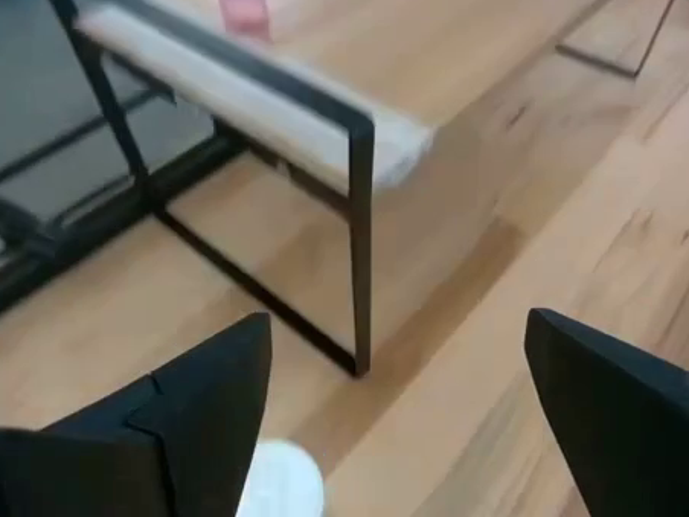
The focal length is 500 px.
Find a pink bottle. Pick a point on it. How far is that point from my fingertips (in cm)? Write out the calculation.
Where the fingertips would meet: pixel (398, 334), depth ≈ 11.0 cm
Pink bottle: pixel (253, 20), depth ≈ 24.7 cm
Forward = object depth - fingertip depth = 24.7 - 11.0 = 13.7 cm
Right of the fingertips ≈ -6.0 cm
Down from the fingertips ≈ -13.3 cm
Distance = √(forward² + right² + down²) = √(13.7² + (-6.0)² + (-13.3)²) = 20.0 cm
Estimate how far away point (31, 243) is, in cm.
32.8
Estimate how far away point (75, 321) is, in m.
0.315
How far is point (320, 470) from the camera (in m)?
0.257
